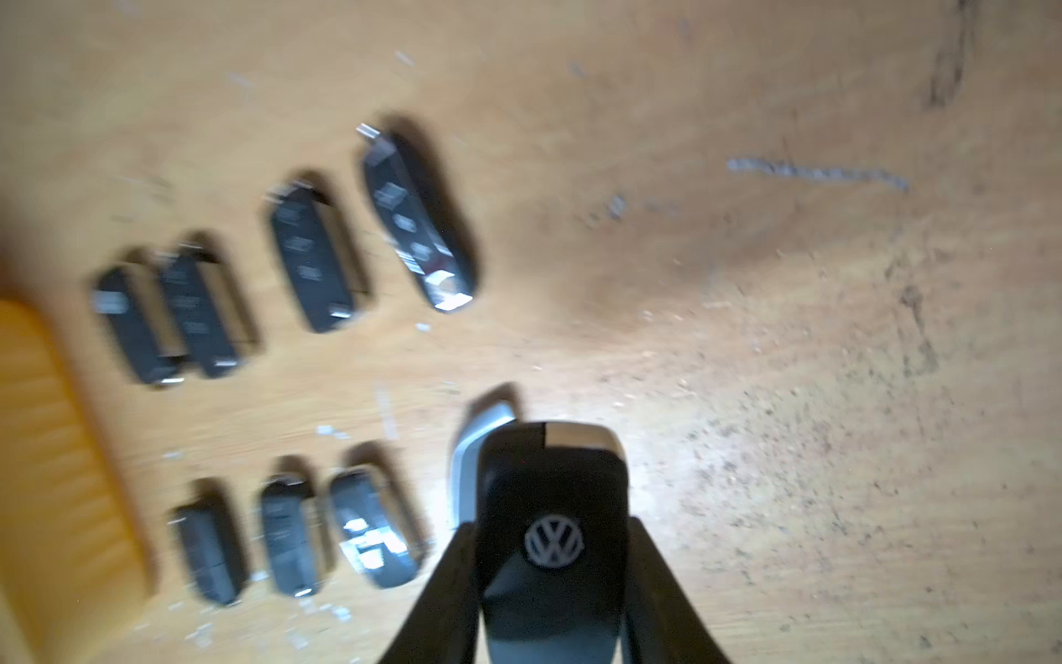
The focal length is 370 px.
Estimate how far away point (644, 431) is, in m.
0.175
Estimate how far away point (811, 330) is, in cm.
15.5
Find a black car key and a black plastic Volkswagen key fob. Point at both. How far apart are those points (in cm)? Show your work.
Black car key: pixel (404, 192), depth ~ 15.9 cm
Black plastic Volkswagen key fob: pixel (304, 219), depth ~ 17.4 cm
Gap across the image ~ 5.3 cm
Depth gap = 17.4 - 15.9 = 1.5 cm
Total distance = sqrt(gap across the image**2 + depth gap**2) = sqrt(5.3**2 + 1.5**2) = 5.5 cm
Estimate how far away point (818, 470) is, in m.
0.163
